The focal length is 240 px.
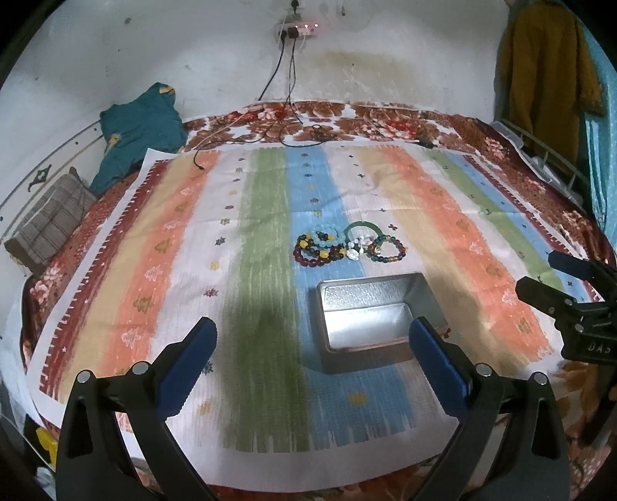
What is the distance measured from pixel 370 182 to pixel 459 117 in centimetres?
91.2

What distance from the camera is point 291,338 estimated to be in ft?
0.96

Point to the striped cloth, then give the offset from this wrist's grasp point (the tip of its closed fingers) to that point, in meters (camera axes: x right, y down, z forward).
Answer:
(444,215), offset (0.306, -0.125, 0.357)

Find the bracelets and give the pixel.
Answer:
(349, 246)

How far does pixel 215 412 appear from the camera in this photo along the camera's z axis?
21.3 centimetres

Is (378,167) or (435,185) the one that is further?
(378,167)

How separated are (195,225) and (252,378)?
338mm

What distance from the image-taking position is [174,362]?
70 millimetres

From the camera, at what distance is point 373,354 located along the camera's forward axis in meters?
0.23

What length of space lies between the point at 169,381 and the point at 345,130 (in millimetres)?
950

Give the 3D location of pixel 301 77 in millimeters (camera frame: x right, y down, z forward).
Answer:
(-51, -793, 845)

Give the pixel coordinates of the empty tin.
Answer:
[380,314]

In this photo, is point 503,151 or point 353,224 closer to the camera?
point 353,224

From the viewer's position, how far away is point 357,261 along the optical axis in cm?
39.6

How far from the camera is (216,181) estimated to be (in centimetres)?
57.7

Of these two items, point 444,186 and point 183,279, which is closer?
point 183,279

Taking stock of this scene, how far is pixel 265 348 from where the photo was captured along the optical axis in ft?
0.92

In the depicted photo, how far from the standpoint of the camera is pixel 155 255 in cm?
39.2

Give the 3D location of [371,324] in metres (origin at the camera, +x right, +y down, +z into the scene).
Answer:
(0.079, 0.095, 0.306)

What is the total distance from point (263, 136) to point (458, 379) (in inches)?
35.75
